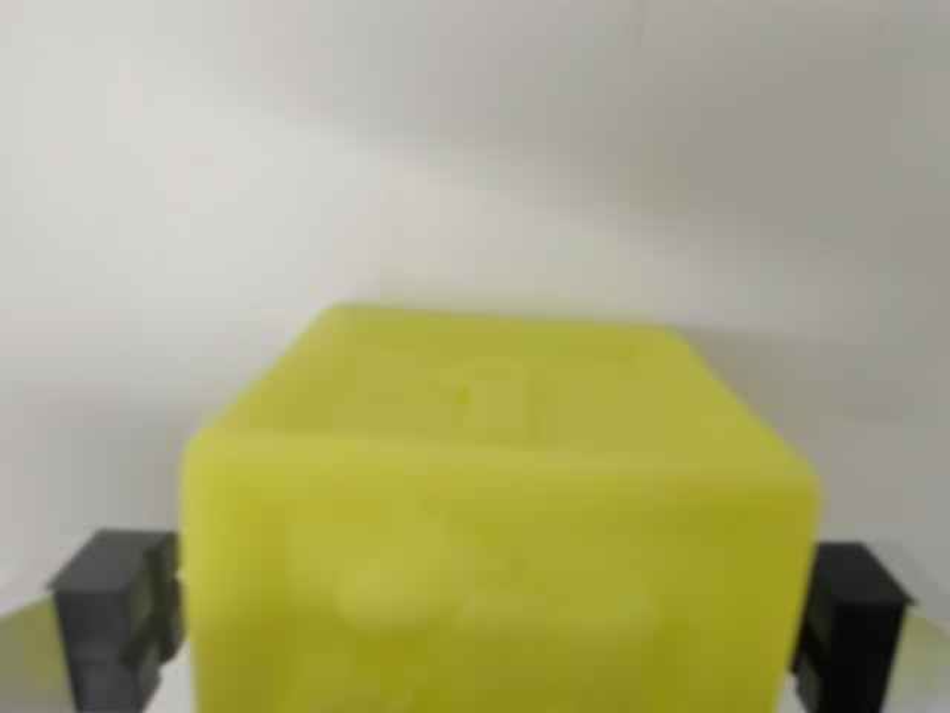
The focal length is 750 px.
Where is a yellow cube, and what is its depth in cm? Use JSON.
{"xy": [453, 513], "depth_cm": 6.8}
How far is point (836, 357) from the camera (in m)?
0.116
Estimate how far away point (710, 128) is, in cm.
10.6
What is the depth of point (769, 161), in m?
0.107
